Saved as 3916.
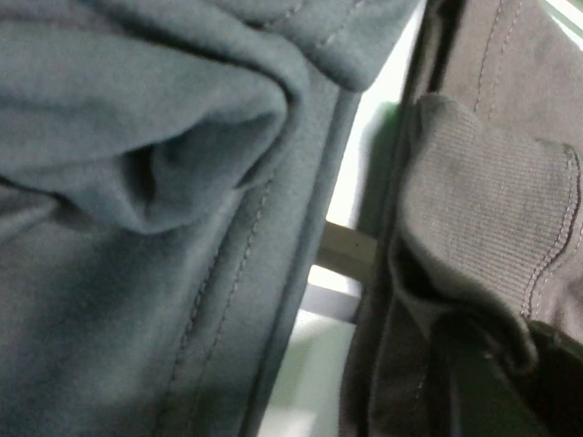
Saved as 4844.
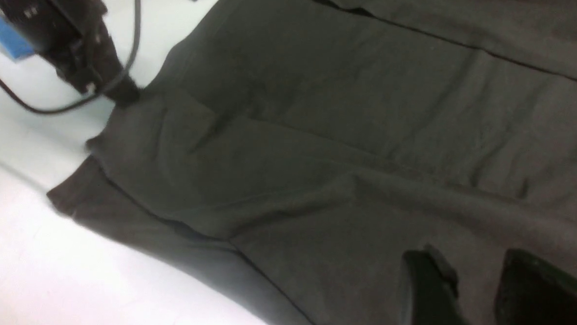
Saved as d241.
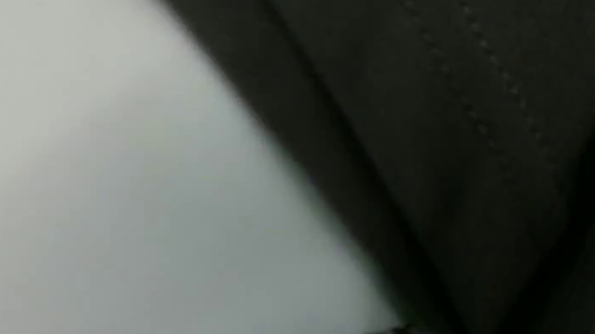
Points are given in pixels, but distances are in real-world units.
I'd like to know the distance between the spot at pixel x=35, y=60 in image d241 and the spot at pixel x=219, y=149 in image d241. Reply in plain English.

27mm

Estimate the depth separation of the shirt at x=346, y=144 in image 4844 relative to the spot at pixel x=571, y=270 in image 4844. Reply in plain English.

95mm more distance.

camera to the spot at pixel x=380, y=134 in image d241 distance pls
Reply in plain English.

111mm from the camera.

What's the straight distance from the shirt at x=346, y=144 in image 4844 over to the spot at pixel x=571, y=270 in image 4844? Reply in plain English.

Close to 202mm.

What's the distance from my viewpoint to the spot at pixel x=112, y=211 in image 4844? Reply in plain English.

Estimated at 426mm.

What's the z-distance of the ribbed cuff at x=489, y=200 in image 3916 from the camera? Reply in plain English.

It's about 140mm away.

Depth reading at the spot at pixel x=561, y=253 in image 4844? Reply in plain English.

Estimated at 322mm.

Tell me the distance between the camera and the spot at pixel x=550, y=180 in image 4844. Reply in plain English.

The depth is 356mm.

